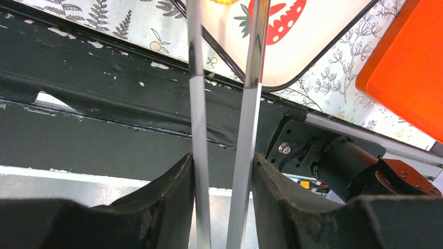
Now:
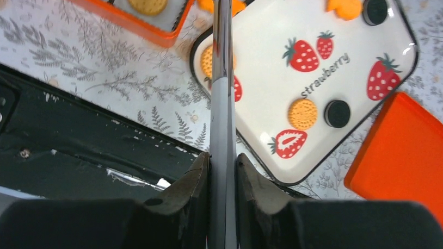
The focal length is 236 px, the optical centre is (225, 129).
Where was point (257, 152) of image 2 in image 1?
[215, 37]
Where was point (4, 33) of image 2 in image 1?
out of view
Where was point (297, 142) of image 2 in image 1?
[288, 14]
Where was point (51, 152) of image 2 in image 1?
out of view
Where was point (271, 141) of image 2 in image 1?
[241, 12]
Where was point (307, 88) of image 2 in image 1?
out of view
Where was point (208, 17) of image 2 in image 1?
out of view
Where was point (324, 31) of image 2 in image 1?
out of view
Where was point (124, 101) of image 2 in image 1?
out of view
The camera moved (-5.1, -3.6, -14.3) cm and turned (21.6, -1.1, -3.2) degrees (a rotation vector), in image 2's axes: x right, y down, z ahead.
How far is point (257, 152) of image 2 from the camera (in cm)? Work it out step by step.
In image 1: (215, 37)
Lens distortion: small
Corrected for the turn = (215, 37) rotated by (-21.6, 1.1, 3.2) degrees = (223, 130)
Parallax in x = 223 - 257 = -34 px
Pixels from centre = 223 - 225 = -2 px
Depth = (focal length × move right - pixels from centre × move ahead) / parallax = (236 × (-5.1) - (-2) × (-14.3)) / (-34) = (-1203.6 - 28.6) / (-34) = -1232.2 / (-34) = 36.2 cm
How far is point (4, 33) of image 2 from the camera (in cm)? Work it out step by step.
In image 1: out of view, so can't triangulate
Depth ≈ 25.7 cm
